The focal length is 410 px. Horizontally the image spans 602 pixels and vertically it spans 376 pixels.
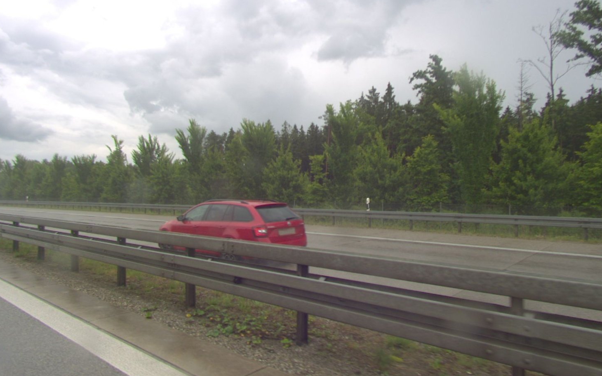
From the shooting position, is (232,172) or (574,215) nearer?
(574,215)

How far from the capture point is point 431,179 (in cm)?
1981

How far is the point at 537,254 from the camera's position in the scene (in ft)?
32.4

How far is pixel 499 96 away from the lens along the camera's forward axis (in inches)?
693

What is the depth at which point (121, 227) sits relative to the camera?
19.1 m

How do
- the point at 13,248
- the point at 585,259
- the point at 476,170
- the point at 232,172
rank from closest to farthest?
the point at 585,259 → the point at 13,248 → the point at 476,170 → the point at 232,172

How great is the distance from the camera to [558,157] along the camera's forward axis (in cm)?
1632

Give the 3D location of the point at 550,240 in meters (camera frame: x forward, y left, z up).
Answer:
(12.68, -7.76, -1.60)

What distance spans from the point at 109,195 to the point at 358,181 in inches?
1197

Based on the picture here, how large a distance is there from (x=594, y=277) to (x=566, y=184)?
617 inches

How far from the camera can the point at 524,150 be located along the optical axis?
16.4 m

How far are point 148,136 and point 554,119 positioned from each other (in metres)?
34.5

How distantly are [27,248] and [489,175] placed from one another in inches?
671

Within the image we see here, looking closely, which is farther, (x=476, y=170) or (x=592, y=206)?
(x=476, y=170)

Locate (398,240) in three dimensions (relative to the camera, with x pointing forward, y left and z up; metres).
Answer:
(6.77, -1.61, -0.84)

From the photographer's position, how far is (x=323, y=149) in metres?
24.8

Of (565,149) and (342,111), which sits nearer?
(565,149)

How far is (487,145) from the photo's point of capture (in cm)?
1801

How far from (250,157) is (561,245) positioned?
820 inches

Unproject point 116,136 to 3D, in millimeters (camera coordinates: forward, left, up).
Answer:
(43526, 19373, 5302)

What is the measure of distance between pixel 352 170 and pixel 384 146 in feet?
8.96

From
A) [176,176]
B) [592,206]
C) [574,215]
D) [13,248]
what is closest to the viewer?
[13,248]

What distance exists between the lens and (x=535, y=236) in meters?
13.6
